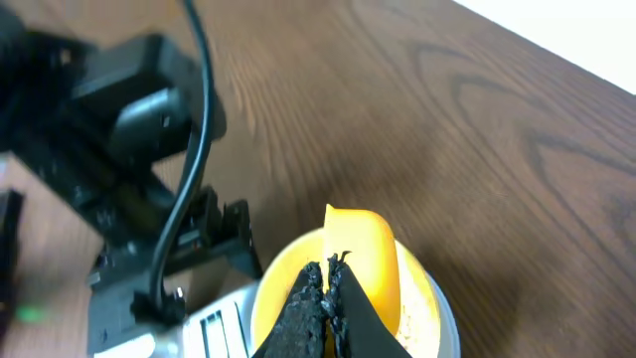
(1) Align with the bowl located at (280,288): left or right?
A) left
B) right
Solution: A)
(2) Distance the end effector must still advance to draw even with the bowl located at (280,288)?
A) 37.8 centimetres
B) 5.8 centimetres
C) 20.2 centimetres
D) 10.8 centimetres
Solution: D)
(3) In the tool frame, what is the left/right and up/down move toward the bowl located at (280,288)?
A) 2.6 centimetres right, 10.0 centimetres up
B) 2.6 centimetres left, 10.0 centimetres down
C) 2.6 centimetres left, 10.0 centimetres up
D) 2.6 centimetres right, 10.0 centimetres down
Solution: B)
